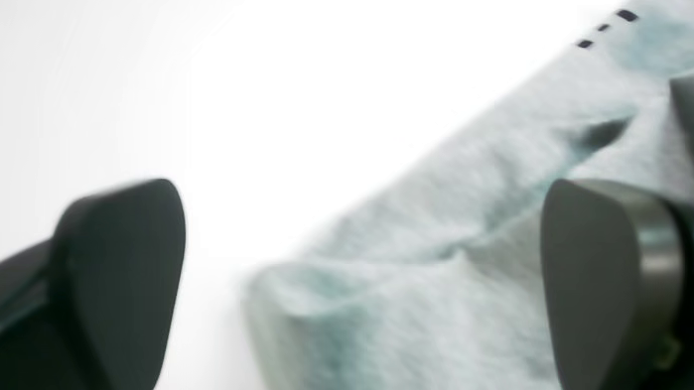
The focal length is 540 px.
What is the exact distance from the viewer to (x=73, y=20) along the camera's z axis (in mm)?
346

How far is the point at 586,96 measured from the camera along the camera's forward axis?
0.254 m

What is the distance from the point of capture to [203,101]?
0.298 meters

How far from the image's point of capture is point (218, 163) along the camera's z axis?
279mm

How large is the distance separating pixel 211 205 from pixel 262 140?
0.042 m

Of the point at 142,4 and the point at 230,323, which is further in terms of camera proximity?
the point at 142,4

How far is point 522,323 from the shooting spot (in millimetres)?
208

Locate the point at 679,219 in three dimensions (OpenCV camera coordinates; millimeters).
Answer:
(46, 3, 71)

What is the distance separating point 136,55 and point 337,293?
7.82 inches

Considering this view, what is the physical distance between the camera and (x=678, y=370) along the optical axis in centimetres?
7.2

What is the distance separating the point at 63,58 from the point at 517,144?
26.4 cm

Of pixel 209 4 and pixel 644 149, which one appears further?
pixel 209 4

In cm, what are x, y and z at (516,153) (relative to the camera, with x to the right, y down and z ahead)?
(7.7, -1.8, 24.3)

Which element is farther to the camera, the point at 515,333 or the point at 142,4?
the point at 142,4

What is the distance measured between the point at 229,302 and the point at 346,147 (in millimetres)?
92

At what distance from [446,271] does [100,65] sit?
23.5 centimetres

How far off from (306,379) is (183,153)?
0.468ft

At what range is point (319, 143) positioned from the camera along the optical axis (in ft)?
0.894

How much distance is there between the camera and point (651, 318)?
6.9 cm

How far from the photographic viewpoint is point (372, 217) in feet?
0.788

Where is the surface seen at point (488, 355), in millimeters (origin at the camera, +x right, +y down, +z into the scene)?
(56, 63, 204)
